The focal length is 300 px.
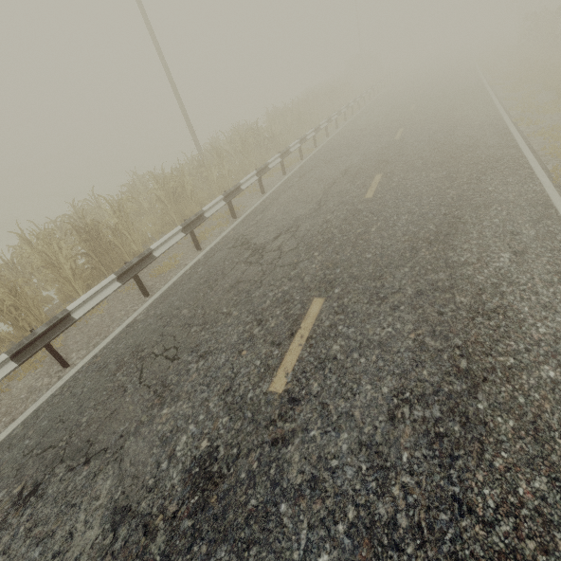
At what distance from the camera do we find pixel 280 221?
7.97 metres

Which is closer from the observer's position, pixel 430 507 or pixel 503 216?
pixel 430 507

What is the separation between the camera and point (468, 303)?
13.5 feet

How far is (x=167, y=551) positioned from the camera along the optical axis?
258 centimetres

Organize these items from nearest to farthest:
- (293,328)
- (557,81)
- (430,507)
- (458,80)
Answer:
(430,507), (293,328), (557,81), (458,80)

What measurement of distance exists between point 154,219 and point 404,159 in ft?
27.1

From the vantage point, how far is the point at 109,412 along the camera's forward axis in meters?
4.01

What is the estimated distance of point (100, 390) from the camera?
4.41 meters

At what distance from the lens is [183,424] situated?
11.7 ft

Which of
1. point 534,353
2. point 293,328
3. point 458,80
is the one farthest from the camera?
point 458,80

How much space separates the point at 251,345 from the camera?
4369mm

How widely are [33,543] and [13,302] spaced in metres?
4.75

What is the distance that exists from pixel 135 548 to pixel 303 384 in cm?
212

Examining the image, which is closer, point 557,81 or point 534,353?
point 534,353

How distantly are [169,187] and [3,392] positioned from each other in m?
6.81

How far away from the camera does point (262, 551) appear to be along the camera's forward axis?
7.97ft

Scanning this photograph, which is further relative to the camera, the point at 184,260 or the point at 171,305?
the point at 184,260

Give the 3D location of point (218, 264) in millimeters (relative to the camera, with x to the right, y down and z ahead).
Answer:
(-1400, -355, 6812)

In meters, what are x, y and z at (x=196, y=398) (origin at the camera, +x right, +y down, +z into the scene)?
(-1.06, 1.48, 3.82)
